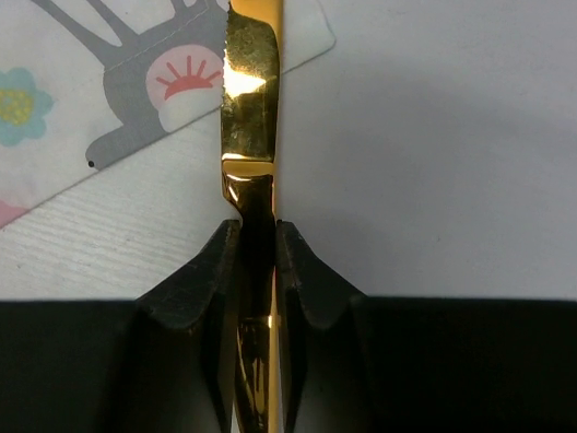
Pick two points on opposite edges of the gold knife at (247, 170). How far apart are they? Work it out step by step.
True span ~ 1.7 cm
Opposite edges: (222, 170), (274, 170)
Span in pixels = 274 - 222 = 52 px
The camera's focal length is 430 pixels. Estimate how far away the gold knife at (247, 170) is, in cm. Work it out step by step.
Distance from the camera = focal length * true span / span in pixels = 430 * 1.7 / 52 = 14.1 cm
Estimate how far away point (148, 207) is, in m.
0.150
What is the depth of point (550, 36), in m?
0.145
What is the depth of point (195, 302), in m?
0.078
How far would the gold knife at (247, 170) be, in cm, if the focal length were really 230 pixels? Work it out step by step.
Distance from the camera = focal length * true span / span in pixels = 230 * 1.7 / 52 = 7.5 cm
